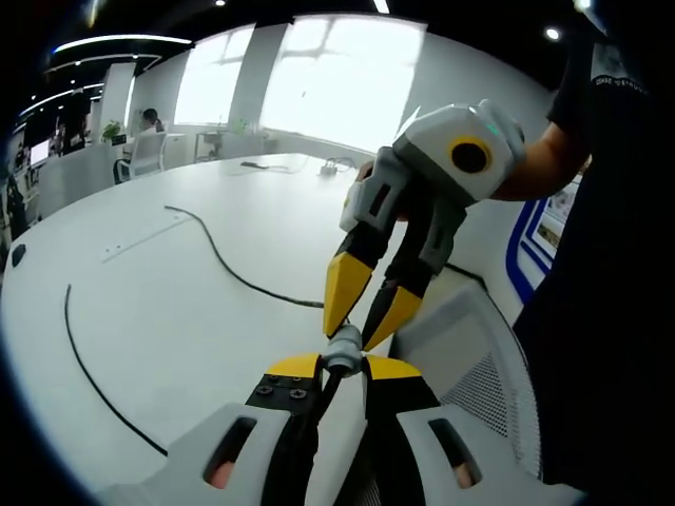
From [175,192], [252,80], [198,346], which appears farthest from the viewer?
[252,80]

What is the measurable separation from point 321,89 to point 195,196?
8.164ft

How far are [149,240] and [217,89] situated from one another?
4002mm

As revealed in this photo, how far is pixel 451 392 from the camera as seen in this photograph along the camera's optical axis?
8.34 inches

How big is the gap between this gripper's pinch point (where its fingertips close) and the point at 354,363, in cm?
1.0

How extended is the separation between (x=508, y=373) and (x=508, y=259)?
208.8cm

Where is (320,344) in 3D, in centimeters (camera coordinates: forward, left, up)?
(31.5, 3.2, -13.3)

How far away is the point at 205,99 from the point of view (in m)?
2.757

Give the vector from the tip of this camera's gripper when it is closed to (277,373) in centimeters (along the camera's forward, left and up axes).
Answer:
(-3.0, 3.1, 0.7)

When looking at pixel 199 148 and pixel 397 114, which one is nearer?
pixel 397 114

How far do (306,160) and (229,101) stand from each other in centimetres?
248.0

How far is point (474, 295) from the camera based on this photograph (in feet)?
0.869

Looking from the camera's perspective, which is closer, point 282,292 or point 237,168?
point 282,292

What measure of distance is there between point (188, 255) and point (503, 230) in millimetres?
2644

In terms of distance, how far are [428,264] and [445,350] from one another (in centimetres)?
19.7

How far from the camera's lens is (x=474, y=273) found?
2321 millimetres

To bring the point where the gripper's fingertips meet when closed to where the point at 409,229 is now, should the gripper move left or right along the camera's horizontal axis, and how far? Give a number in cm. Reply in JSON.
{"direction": "right", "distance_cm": 4.9}

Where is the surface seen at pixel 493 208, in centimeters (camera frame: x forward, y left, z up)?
(195.4, -161.6, 50.7)

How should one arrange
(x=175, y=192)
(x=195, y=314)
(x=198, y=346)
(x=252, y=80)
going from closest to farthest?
(x=198, y=346), (x=195, y=314), (x=175, y=192), (x=252, y=80)

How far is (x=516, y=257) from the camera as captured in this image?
5.255ft

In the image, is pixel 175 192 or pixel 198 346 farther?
pixel 175 192

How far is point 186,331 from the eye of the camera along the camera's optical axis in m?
0.254

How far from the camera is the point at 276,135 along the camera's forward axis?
263.5 centimetres

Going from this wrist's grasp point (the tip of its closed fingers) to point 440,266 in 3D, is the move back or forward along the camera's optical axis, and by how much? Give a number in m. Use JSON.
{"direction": "forward", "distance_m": 0.035}

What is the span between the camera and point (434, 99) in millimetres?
1798

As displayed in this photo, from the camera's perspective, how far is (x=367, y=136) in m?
2.323

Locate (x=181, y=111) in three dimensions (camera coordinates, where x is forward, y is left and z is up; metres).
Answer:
(2.996, 3.313, 2.997)
